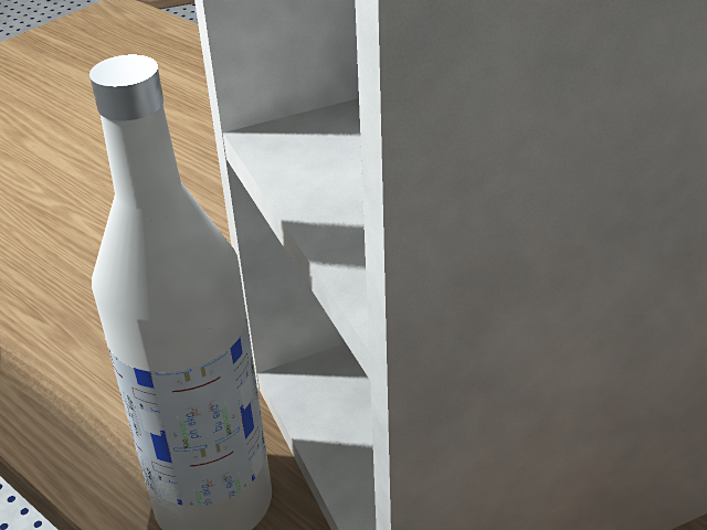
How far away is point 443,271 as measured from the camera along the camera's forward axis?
0.369 meters

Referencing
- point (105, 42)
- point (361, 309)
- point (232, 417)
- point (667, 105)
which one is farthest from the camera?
point (105, 42)

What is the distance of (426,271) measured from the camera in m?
0.365

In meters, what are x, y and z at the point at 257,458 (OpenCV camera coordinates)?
(-0.057, 0.115, 0.570)

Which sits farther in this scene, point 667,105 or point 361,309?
point 361,309

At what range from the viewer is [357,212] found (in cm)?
48.5

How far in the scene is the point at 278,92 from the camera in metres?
0.551

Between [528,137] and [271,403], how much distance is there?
1.183 ft

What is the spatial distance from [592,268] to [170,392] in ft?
0.745

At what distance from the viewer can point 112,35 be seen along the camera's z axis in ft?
3.787

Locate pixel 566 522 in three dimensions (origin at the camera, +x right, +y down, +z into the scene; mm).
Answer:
(116, 141, 522)

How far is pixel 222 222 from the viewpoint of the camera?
0.846 m

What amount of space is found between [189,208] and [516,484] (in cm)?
21.2

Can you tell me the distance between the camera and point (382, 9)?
0.959ft

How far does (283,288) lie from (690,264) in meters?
0.286

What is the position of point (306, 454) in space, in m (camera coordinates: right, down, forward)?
(-0.030, 0.122, 0.615)

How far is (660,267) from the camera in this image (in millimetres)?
425

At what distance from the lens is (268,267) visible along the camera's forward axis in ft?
2.044

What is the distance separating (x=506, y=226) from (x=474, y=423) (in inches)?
4.26

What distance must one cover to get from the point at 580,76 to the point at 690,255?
129 millimetres

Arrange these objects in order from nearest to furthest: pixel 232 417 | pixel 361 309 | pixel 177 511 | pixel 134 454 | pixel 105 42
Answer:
pixel 361 309 → pixel 232 417 → pixel 177 511 → pixel 134 454 → pixel 105 42

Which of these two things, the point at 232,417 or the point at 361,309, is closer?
the point at 361,309

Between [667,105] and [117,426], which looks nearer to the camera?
[667,105]
